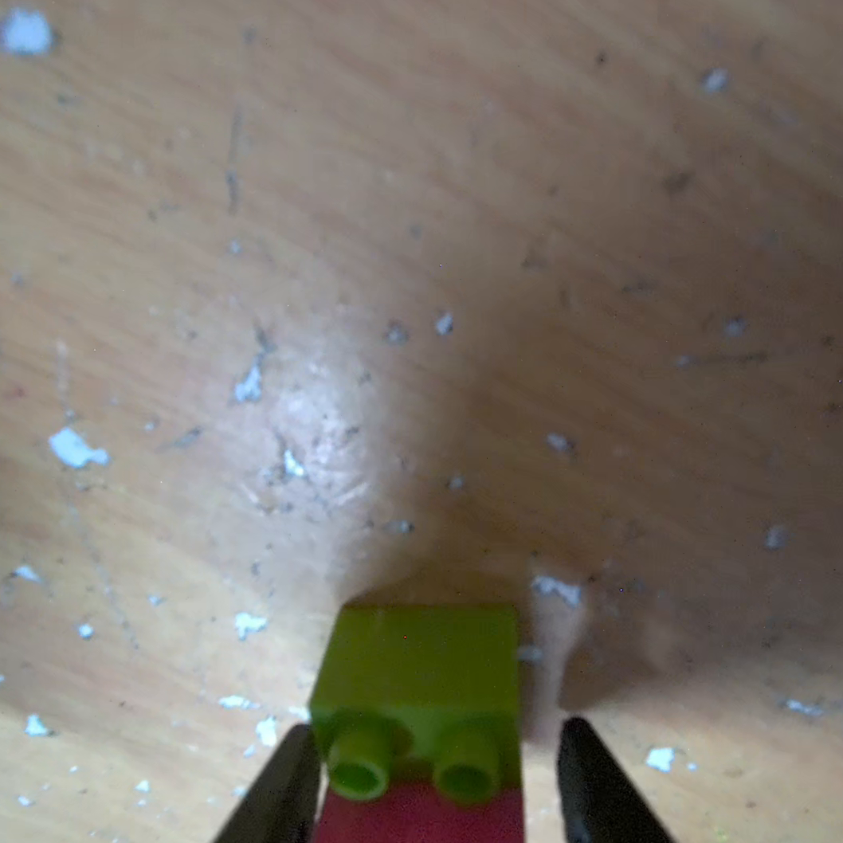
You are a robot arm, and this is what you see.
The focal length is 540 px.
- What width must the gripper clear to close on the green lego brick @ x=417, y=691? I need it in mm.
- 30 millimeters
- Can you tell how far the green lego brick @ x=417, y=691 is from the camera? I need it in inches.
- 3.0 inches
